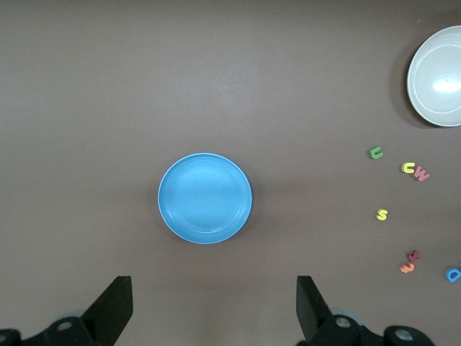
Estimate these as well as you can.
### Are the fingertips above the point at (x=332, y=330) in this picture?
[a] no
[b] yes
[b] yes

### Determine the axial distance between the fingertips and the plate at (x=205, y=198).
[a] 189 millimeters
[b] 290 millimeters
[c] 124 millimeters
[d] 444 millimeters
[d] 444 millimeters

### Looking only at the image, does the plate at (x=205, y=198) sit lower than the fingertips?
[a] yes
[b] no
[b] no

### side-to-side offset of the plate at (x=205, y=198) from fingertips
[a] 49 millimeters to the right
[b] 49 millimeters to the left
[b] 49 millimeters to the left

